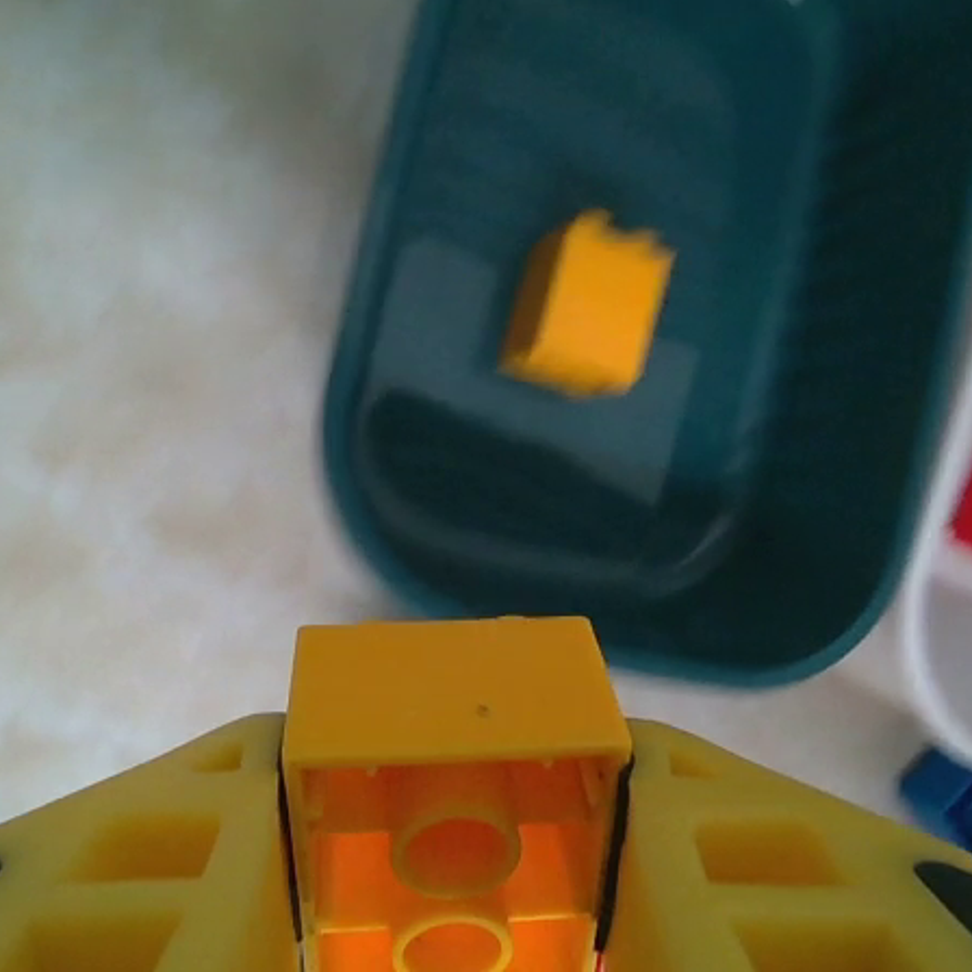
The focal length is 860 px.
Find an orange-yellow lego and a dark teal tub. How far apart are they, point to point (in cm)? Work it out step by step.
Orange-yellow lego: at (580, 337), depth ~ 23.6 cm
Dark teal tub: at (773, 98), depth ~ 28.5 cm
Difference across the image ~ 11.4 cm
Depth difference = 28.5 - 23.6 = 4.9 cm
Distance = sqrt(difference across the image**2 + depth difference**2) = sqrt(11.4**2 + 4.9**2) = 12.4 cm
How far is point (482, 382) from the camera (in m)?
0.263
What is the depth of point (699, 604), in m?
0.267
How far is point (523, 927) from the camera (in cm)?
8.1
